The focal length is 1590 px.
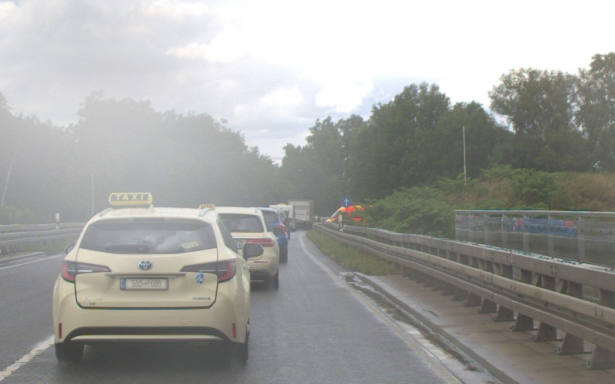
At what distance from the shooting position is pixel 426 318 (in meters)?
20.4

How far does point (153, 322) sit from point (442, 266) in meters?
11.3

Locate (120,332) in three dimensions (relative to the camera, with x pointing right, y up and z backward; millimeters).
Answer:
(-1583, -1182, -13364)

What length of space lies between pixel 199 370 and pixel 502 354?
2.95m

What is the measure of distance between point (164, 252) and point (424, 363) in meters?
2.85

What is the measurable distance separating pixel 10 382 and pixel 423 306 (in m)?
9.51

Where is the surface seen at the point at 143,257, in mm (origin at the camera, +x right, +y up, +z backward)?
(-1393, -559, -13471)

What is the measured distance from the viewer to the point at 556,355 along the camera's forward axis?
14.7 m

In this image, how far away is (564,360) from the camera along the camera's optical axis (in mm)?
14200

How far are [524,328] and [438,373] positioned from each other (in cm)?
389

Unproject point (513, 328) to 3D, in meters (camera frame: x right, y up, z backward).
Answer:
(2.29, -1.51, -17.70)

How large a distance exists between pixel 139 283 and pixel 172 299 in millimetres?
316

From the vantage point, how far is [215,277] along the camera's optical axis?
13.5m

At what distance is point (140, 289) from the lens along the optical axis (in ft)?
44.1

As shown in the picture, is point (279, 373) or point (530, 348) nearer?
point (279, 373)

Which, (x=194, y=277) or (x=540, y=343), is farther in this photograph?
(x=540, y=343)

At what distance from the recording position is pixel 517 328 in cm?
1773

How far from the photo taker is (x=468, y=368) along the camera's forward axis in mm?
14550

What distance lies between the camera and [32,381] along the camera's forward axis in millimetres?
13178

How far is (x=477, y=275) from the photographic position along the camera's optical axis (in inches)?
773
